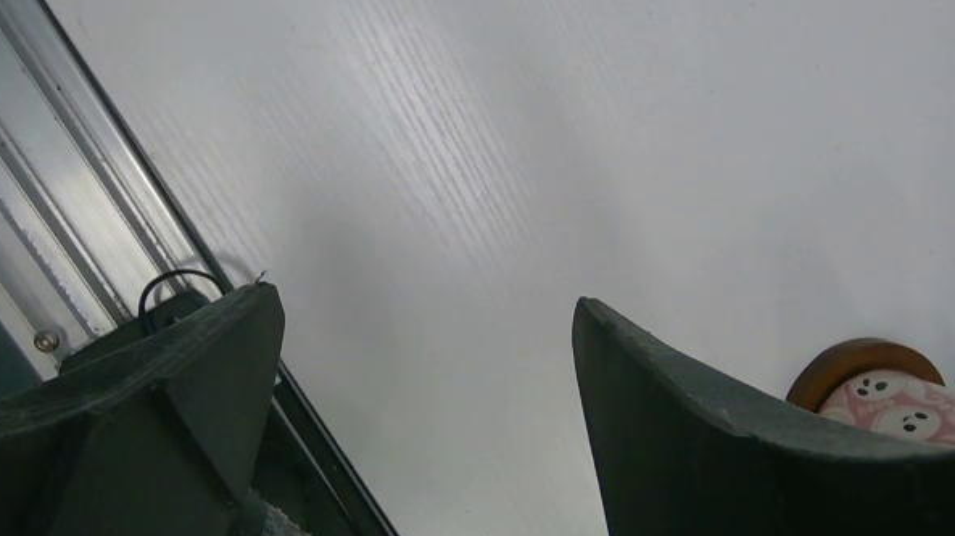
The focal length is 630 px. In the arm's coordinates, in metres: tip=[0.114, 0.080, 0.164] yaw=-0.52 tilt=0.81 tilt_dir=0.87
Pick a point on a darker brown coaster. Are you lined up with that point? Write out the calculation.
Darker brown coaster: pixel (855, 356)
Going straight down, the gripper lands at: (382, 238)
Gap right in the picture ≈ 0.266 m
Gap up in the picture ≈ -0.071 m
Picture right, in the arm's axes = (cos(yaw), sin(yaw)) = (cos(-0.52), sin(-0.52)) = (0.868, -0.497)
Picture up, in the arm's axes = (-sin(yaw), cos(yaw)) = (0.497, 0.868)
Move = gap right × picture right + gap up × picture up = 0.266 × (0.868, -0.497) + (-0.071) × (0.497, 0.868) = (0.196, -0.194) m
Goal = tip + move = (0.114, 0.080) + (0.196, -0.194) = (0.310, -0.114) m
Length of the move = √(0.196² + (-0.194)²) = 0.276 m
Lined up (within 0.02 m)? 0.276 ≥ 0.02, so no
